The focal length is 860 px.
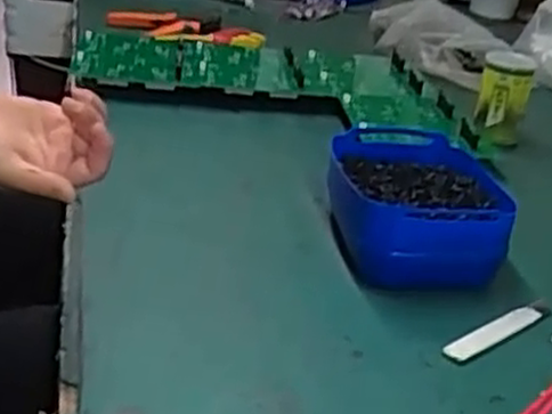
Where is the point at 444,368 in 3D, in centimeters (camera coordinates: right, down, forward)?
(13.1, 12.6, 65.7)

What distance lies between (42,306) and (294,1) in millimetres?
1030

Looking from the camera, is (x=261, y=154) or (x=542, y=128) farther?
(x=542, y=128)

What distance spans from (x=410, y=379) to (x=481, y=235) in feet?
0.524

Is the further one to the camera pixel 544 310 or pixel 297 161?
pixel 297 161

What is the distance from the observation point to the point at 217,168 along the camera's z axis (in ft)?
3.246

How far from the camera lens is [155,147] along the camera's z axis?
1.030m

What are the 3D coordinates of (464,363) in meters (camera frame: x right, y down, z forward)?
(0.149, 0.123, 0.662)

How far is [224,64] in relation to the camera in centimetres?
121.2

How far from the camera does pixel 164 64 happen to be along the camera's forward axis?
119.6 centimetres

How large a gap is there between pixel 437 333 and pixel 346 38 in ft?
3.113

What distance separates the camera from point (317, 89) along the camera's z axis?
1164 mm

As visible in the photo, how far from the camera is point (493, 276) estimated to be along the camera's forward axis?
770mm

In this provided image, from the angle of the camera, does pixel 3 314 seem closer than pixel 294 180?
Yes

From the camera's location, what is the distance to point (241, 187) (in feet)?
3.124

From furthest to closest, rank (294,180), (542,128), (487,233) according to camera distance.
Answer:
(542,128) > (294,180) > (487,233)

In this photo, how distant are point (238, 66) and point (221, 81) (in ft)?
0.197

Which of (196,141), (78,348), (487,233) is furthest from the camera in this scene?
(196,141)

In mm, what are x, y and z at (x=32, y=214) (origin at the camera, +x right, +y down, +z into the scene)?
(-228, 8, 834)

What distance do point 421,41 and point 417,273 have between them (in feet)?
2.202

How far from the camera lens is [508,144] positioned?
110.8 centimetres

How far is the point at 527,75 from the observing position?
104.7 centimetres

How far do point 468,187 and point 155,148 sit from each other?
0.387 m
